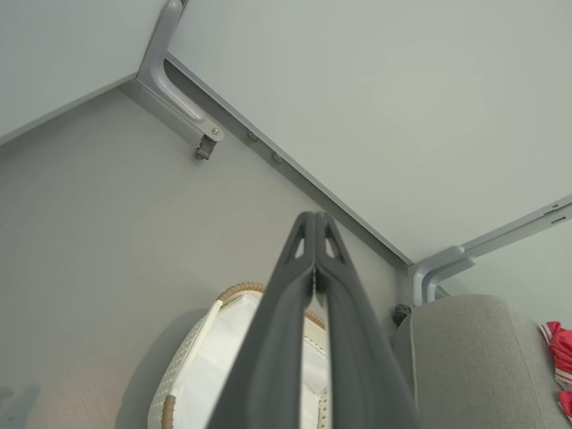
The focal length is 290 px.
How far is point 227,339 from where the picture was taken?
18.56 inches

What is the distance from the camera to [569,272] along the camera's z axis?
79.4 cm

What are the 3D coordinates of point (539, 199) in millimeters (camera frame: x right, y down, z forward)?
(670, -40, 705)

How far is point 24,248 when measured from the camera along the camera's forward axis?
441 mm

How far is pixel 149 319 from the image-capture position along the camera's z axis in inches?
19.29

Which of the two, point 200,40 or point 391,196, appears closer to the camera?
point 200,40

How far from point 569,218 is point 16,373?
1173 mm

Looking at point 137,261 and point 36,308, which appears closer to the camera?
point 36,308

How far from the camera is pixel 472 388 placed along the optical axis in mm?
504

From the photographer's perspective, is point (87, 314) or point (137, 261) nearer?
point (87, 314)

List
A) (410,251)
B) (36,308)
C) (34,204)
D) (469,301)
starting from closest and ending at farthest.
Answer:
(36,308)
(34,204)
(469,301)
(410,251)

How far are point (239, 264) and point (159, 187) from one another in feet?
0.77

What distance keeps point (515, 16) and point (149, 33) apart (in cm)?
69.8

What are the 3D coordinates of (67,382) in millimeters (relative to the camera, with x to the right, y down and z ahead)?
(-299, 230, 390)

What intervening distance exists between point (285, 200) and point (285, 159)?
119mm

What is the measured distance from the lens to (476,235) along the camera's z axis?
825 millimetres

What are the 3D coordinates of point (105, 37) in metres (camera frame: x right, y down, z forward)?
(-0.288, -0.283, 0.477)

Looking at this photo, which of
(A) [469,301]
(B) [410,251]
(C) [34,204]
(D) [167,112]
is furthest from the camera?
(B) [410,251]

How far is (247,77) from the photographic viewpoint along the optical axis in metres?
0.74

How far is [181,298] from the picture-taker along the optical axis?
541 millimetres

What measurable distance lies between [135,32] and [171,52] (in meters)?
0.22

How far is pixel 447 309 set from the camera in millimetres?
665

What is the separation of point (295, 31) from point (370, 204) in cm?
49.1
